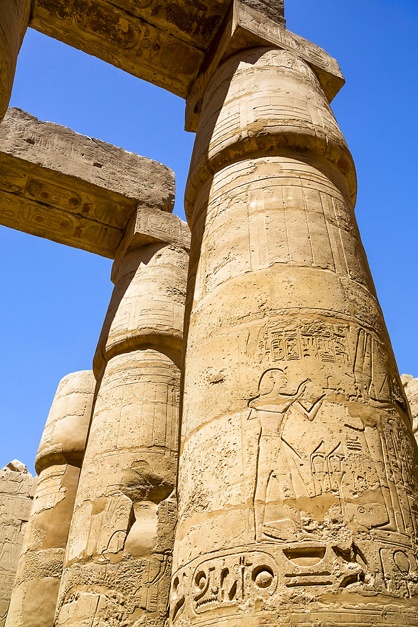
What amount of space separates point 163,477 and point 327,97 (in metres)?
4.05

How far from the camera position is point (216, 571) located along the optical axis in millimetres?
2377

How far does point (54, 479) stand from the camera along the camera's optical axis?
8453 mm

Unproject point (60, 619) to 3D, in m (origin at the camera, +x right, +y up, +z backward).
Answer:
(-1.33, -2.75, -4.99)

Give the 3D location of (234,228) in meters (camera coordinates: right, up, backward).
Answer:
(0.16, 0.54, -3.54)

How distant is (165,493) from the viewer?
5480mm

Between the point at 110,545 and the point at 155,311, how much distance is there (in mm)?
2606

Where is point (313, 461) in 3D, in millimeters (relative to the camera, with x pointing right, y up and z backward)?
(461, -654, -2465)

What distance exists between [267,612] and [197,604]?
383 mm

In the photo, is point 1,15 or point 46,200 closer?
point 1,15

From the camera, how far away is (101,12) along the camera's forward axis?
5684 millimetres

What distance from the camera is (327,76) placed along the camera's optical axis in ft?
17.0

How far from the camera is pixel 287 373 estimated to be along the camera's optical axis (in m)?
2.78

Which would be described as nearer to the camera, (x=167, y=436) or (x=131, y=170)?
(x=167, y=436)

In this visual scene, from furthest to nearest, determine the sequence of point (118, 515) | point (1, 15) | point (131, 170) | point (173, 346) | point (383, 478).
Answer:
point (131, 170), point (173, 346), point (118, 515), point (1, 15), point (383, 478)

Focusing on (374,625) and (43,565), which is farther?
(43,565)

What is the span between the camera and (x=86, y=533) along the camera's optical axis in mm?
5273

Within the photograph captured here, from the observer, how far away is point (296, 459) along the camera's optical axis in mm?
2479

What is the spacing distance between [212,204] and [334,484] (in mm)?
2194

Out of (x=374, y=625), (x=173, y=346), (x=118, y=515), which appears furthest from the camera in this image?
(x=173, y=346)

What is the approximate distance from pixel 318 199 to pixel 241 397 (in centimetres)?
150

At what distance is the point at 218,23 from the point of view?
5.54 m

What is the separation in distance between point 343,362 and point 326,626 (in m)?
1.22
